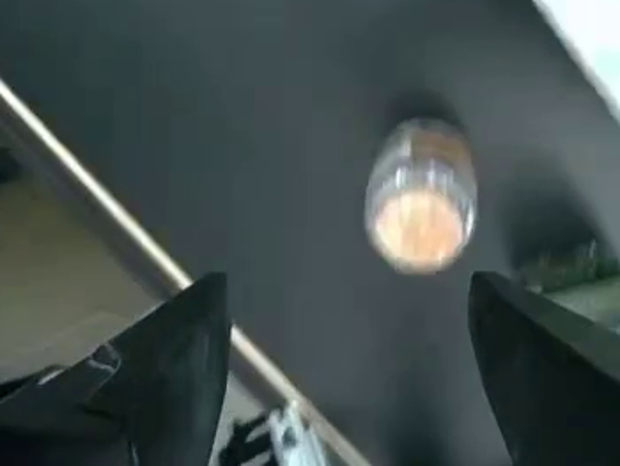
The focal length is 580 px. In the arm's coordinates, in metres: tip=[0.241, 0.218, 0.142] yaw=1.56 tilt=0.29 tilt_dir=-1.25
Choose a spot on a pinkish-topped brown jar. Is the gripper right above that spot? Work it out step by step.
Pinkish-topped brown jar: pixel (420, 215)
Going straight down, the gripper lands at: (432, 94)
Offset right in the picture ≈ 0.004 m
Offset up in the picture ≈ -0.023 m
Picture right, in the arm's axes = (cos(yaw), sin(yaw)) = (cos(1.56), sin(1.56)) = (0.011, 1.000)
Picture up, in the arm's axes = (-sin(yaw), cos(yaw)) = (-1.000, 0.011)
Move = offset right × picture right + offset up × picture up = 0.004 × (0.011, 1.000) + (-0.023) × (-1.000, 0.011) = (0.023, 0.004) m
Target = tip + move = (0.241, 0.218) + (0.023, 0.004) = (0.264, 0.222) m
Length of the move = √(0.023² + 0.004²) = 0.023 m
Lined up (within 0.02 m)? 0.023 ≥ 0.02, so no
